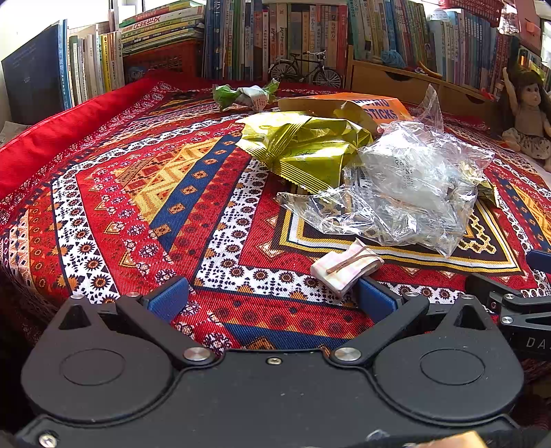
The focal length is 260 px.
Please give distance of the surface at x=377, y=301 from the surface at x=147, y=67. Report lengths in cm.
Straight line: 69.7 centimeters.

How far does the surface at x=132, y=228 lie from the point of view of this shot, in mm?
Maybe 185 millimeters.

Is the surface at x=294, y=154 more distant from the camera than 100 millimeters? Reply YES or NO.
YES.

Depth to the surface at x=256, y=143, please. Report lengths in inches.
Estimated at 8.5 inches.

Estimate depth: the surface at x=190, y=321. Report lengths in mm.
Roughly 130 millimeters.

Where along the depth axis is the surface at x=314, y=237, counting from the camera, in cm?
18.1 centimeters, roughly.

